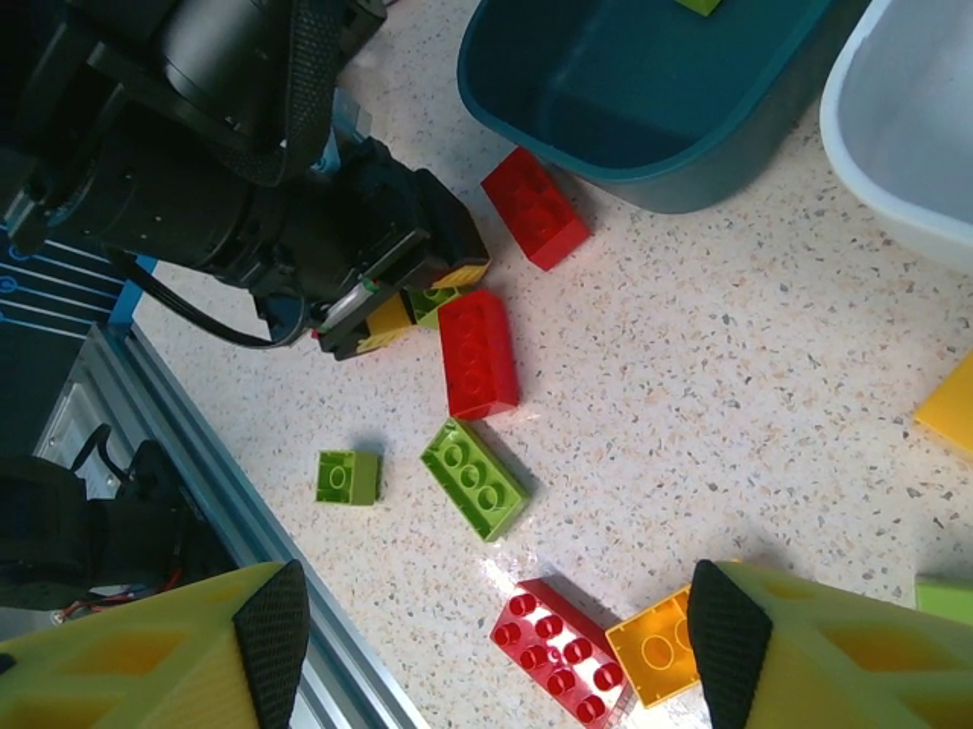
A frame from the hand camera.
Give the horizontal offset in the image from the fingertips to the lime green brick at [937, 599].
Right: 0.136m
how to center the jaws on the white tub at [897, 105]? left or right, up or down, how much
Right: 0.156m; up: 0.064m
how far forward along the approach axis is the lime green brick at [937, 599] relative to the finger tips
Roughly 0.064m
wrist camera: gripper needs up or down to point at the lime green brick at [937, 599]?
Down
